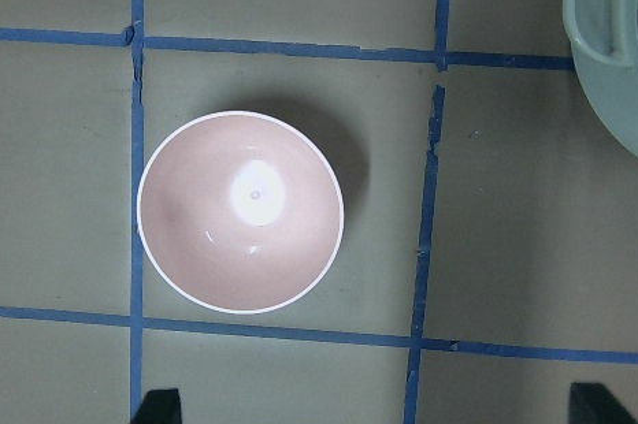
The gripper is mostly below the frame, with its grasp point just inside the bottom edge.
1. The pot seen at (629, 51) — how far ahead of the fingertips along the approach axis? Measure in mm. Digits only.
219
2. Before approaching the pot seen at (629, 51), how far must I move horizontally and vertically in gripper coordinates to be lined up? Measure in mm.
right: 163 and up: 105
